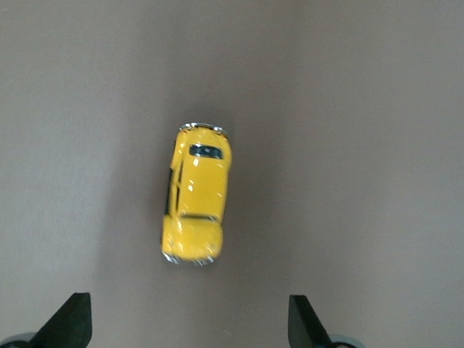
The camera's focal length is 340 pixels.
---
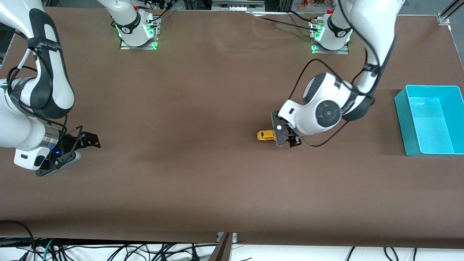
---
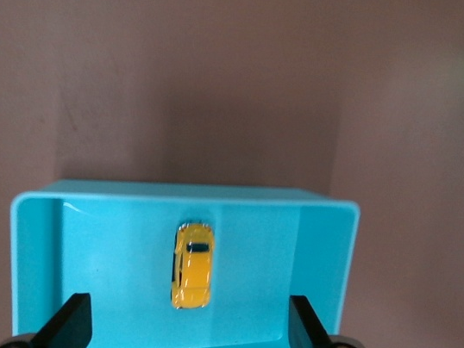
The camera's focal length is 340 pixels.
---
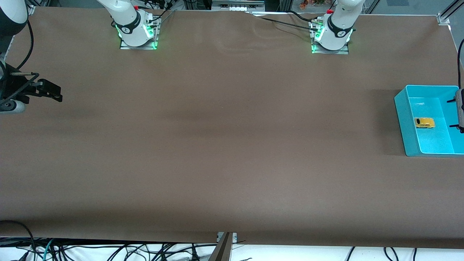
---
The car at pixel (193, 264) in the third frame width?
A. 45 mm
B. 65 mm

A. 45 mm

